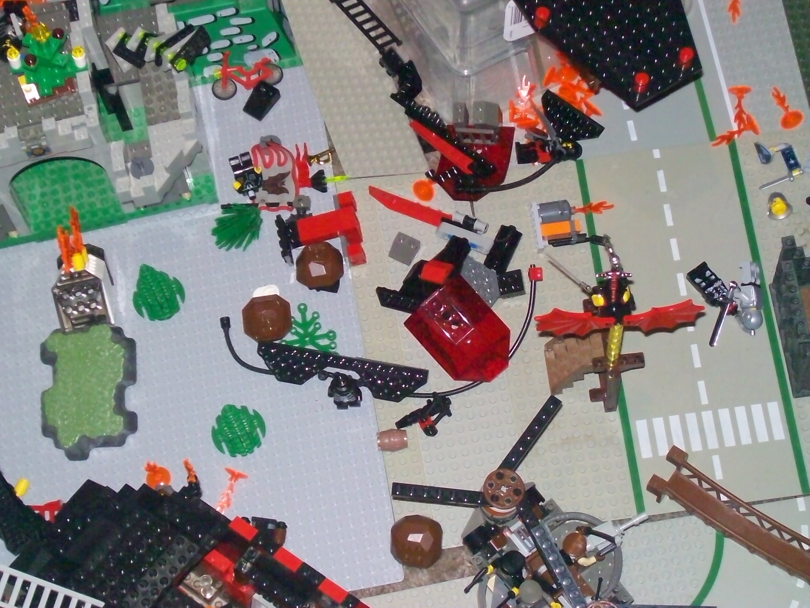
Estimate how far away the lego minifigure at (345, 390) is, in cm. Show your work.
Edges: (344, 373), (344, 409)
Actual span ~ 2.3 cm
Apparent span = 409 - 373 = 36 px
Focal length ~ 1840 px
Depth = focal length * actual span / apparent span = 1840 * 2.3 / 36 = 117.6 cm
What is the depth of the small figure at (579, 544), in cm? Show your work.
Edges: (569, 532), (589, 566)
Actual span ~ 2.4 cm
Apparent span = sqrt((589 - 569)**2 + (566 - 532)**2) = 39 px
Depth = focal length * actual span / apparent span = 1840 * 2.4 / 39 = 113.2 cm
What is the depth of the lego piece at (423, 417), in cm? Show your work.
Edges: (398, 429), (445, 396)
Actual span ~ 3.7 cm
Apparent span = sqrt((445 - 398)**2 + (429 - 396)**2) = 57 px
Depth = focal length * actual span / apparent span = 1840 * 3.7 / 57 = 119.4 cm
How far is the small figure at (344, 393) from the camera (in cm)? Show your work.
Edges: (343, 373), (343, 409)
Actual span ~ 2.3 cm
Apparent span = 409 - 373 = 36 px
Depth = focal length * actual span / apparent span = 1840 * 2.3 / 36 = 117.6 cm
